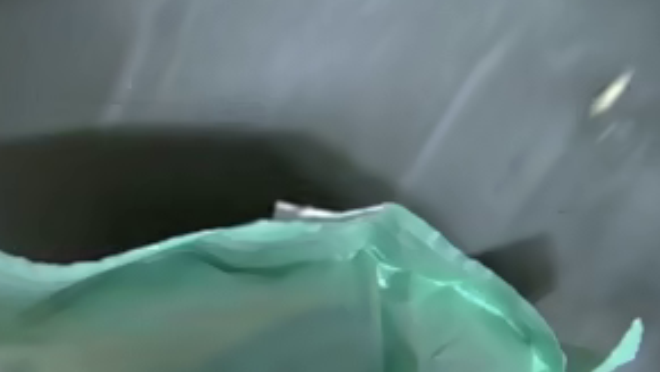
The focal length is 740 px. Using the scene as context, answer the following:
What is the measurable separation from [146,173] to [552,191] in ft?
0.171

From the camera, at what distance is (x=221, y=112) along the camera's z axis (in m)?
0.087

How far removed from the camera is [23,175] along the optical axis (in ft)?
0.275

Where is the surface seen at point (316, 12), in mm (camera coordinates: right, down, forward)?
(-2, -20, 86)

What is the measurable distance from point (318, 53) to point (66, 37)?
0.093 feet

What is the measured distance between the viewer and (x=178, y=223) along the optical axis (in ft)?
0.295

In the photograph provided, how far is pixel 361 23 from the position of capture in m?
0.087

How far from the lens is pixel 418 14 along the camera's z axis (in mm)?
88

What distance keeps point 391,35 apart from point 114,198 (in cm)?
3.8

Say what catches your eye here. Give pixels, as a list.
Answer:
- green packet (268, 348)

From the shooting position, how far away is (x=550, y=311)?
0.103 m

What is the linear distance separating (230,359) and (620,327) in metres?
0.060

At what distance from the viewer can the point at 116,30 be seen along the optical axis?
0.266ft

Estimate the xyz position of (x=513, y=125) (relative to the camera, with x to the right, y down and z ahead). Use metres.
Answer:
(0.023, -0.007, 0.095)

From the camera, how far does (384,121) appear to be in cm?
9.1
